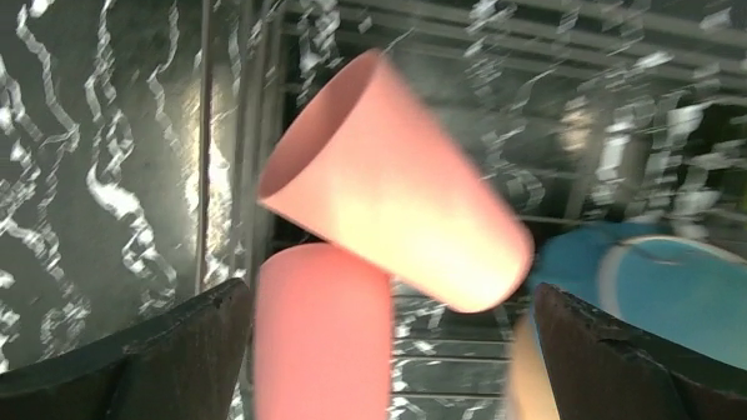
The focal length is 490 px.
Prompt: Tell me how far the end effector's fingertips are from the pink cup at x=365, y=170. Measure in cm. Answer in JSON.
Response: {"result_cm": 6.3}

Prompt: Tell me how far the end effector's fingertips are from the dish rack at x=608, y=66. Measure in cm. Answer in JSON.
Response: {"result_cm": 23.8}

